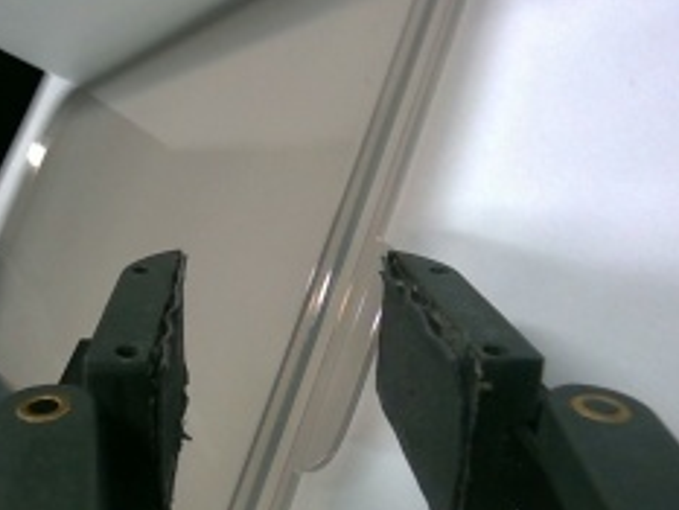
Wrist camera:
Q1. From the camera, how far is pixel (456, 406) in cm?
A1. roughly 7.4 cm

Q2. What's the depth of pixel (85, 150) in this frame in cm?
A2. roughly 31.1 cm

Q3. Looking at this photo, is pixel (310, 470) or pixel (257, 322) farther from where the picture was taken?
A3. pixel (257, 322)

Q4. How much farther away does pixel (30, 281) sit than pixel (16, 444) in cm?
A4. roughly 23.7 cm

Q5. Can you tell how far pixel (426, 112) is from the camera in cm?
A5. roughly 14.0 cm

